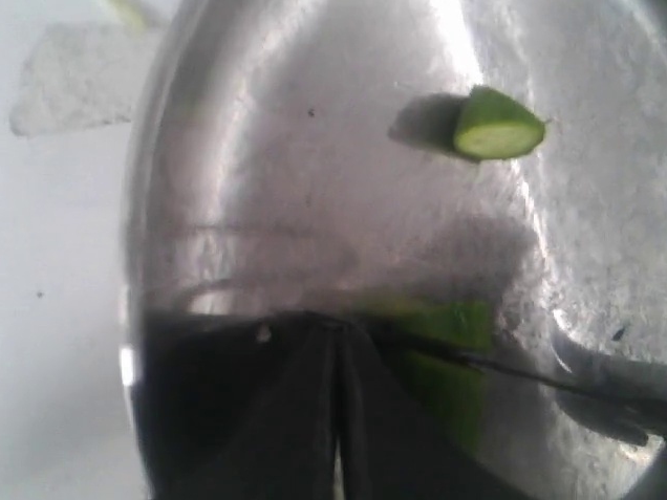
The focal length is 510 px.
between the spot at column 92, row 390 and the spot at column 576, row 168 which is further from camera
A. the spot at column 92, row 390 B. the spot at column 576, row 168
B

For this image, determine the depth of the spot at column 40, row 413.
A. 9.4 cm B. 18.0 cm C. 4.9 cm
A

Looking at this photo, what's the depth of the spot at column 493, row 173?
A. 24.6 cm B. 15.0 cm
B

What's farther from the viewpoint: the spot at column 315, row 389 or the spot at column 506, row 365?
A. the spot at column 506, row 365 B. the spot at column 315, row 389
A

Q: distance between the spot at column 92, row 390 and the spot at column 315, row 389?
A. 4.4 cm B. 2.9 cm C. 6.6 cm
A

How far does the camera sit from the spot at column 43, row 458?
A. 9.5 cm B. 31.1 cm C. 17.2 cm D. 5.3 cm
A

